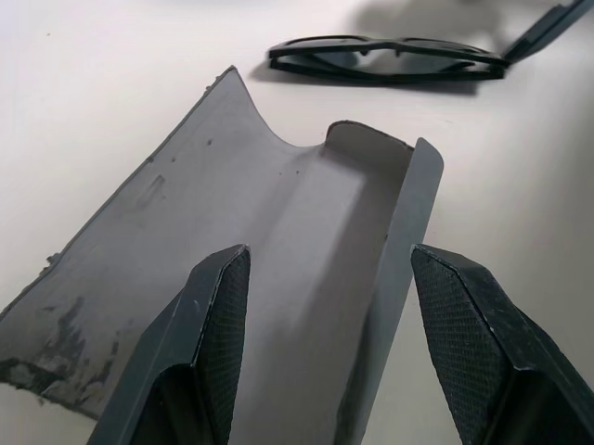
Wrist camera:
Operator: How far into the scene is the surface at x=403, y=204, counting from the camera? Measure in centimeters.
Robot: 14.5cm, roughly.
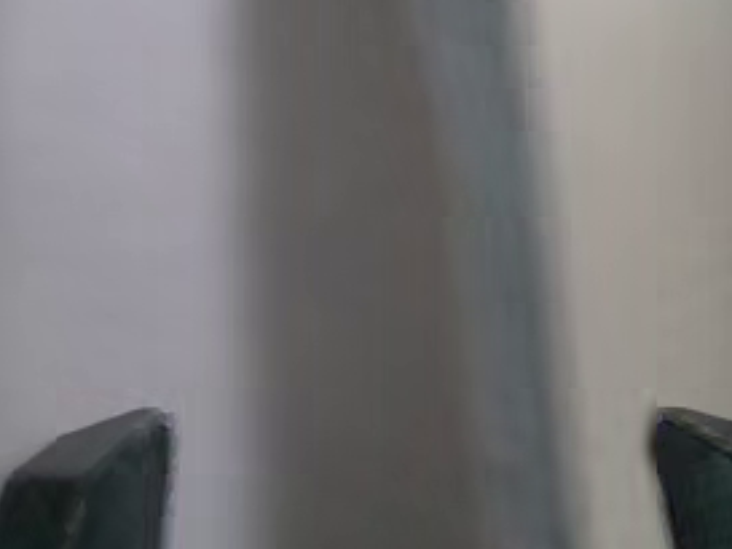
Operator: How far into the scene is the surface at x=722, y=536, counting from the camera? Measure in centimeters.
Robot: 8.6cm, roughly.
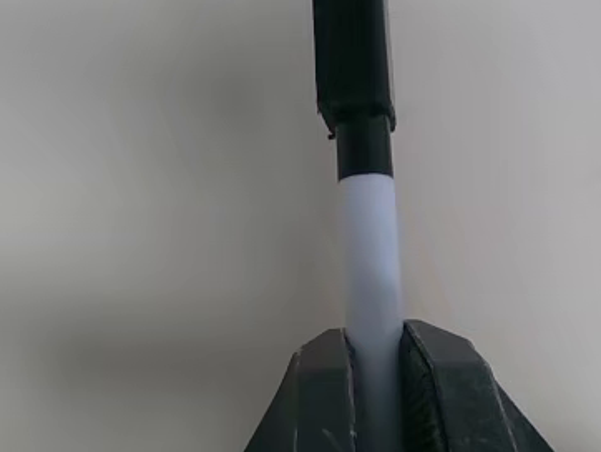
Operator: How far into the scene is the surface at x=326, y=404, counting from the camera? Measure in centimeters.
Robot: 7.0cm, roughly.
